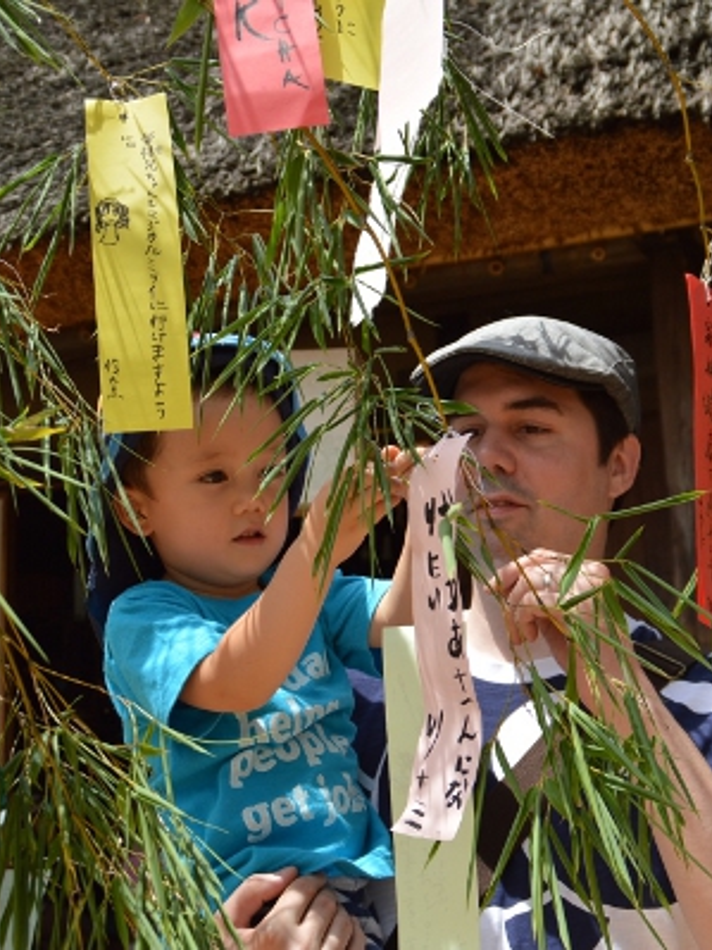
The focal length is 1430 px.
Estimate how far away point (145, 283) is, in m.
0.895
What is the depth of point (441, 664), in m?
0.857
